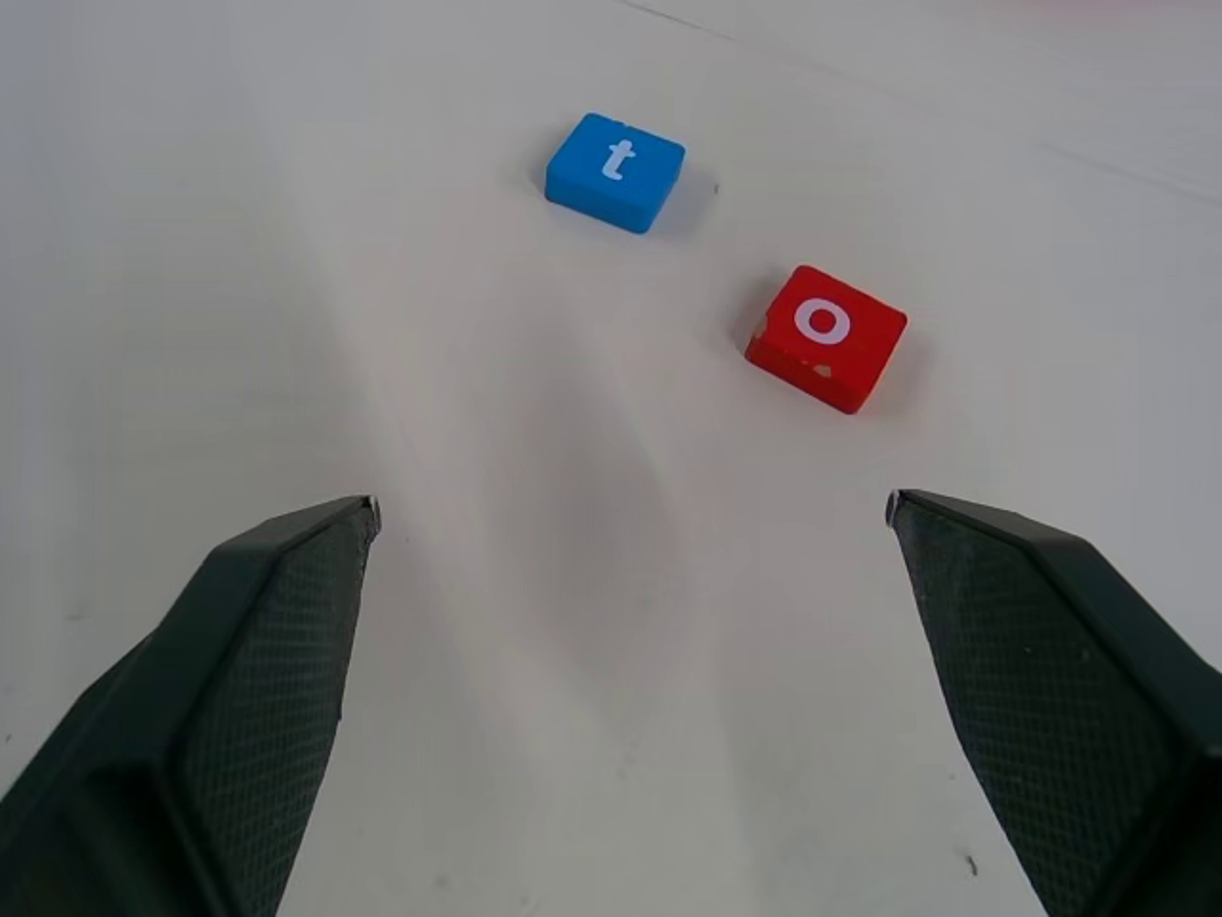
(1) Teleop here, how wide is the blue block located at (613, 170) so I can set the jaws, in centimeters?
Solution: 3.2cm
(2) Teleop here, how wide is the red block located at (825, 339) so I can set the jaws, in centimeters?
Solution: 3.1cm
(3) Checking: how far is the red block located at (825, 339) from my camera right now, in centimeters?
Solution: 18.2cm
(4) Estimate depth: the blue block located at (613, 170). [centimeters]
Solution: 20.4cm
